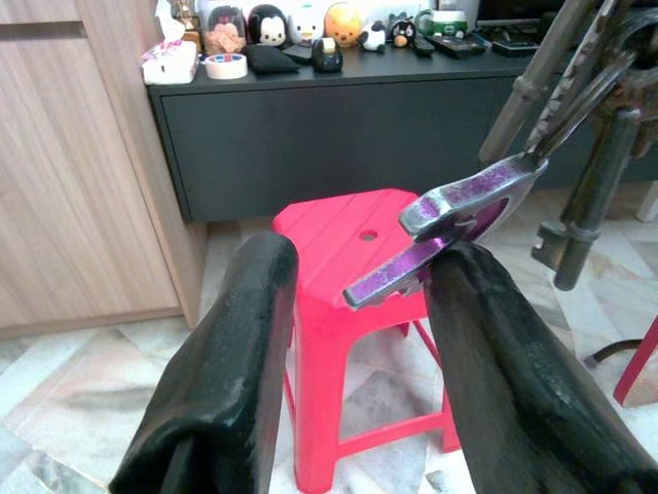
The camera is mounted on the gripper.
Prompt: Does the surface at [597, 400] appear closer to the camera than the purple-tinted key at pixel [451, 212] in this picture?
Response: yes

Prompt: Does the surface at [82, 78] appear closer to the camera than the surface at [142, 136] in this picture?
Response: yes

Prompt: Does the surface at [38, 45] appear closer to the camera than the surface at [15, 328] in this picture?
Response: yes

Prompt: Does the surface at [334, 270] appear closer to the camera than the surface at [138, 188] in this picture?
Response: yes

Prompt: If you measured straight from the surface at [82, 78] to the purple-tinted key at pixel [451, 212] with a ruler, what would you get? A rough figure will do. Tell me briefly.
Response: I'd say 786mm.

